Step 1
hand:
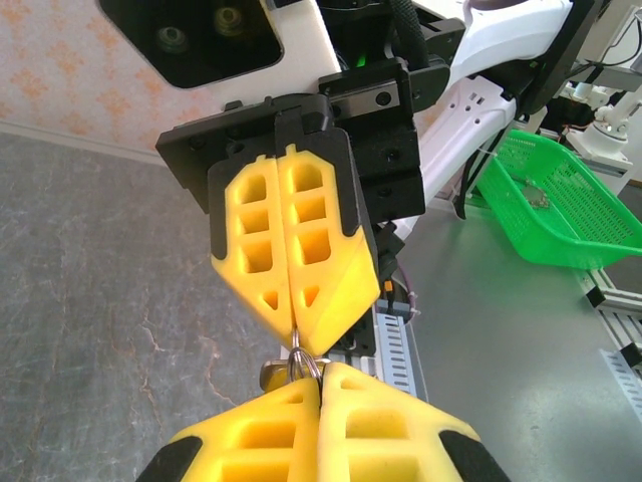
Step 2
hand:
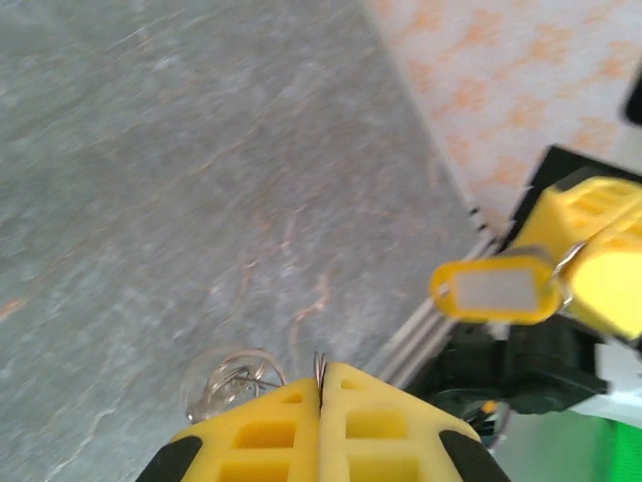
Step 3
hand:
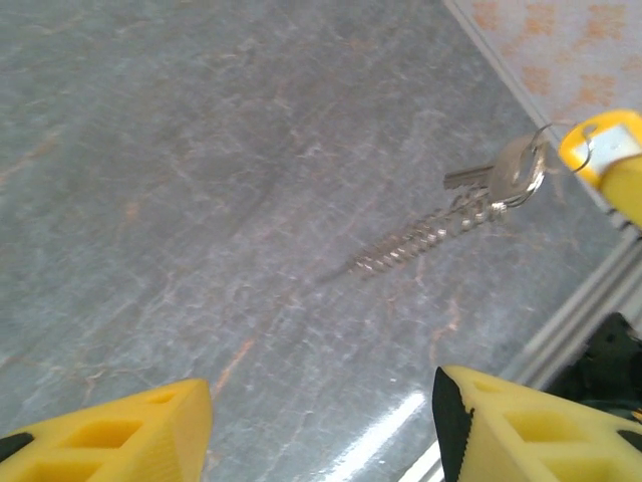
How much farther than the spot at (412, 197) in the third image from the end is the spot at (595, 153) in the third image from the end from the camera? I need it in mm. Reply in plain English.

Close to 977 millimetres.

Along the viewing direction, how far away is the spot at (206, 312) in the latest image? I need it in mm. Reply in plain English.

Looks like 368 millimetres.

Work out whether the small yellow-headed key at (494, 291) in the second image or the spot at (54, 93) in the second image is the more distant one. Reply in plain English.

I think the spot at (54, 93) in the second image.

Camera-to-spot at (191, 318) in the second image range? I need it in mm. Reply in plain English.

Depth: 294 millimetres.

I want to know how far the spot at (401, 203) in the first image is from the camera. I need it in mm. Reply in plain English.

180 millimetres from the camera.

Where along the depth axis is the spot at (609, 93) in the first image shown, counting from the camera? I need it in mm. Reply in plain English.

That's 1086 millimetres.

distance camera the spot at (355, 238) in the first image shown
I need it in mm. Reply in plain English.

That's 118 millimetres.

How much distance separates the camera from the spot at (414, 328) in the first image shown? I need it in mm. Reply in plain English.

It's about 556 millimetres away.

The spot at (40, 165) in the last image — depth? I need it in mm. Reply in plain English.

The camera is 361 millimetres from the spot at (40, 165) in the last image.

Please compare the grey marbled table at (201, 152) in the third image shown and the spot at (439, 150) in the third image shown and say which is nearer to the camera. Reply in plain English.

The grey marbled table at (201, 152) in the third image shown is the nearer one.

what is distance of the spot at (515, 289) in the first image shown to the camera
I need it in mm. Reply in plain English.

Maybe 671 millimetres.

